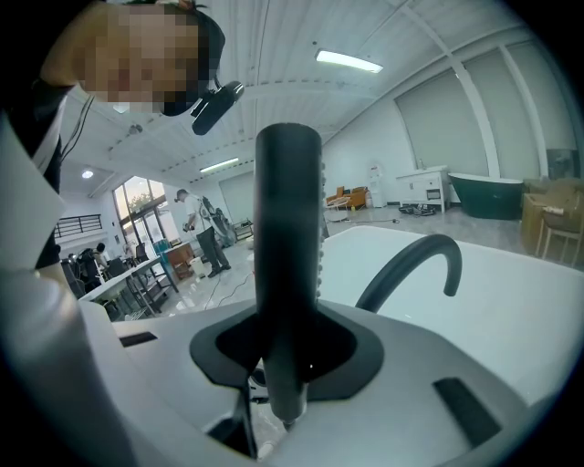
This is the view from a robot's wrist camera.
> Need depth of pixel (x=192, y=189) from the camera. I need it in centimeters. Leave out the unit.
487.7
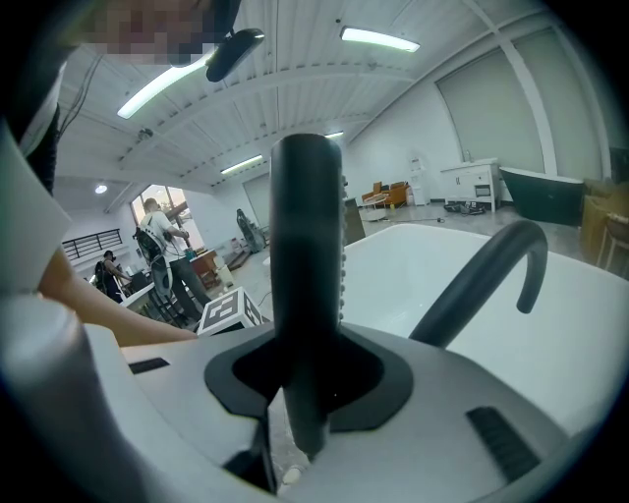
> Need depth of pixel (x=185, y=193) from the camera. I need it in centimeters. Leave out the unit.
463.0
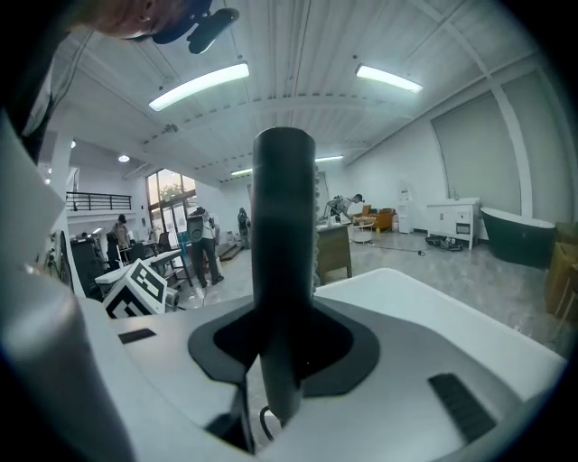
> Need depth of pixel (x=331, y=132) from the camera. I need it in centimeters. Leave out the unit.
298.9
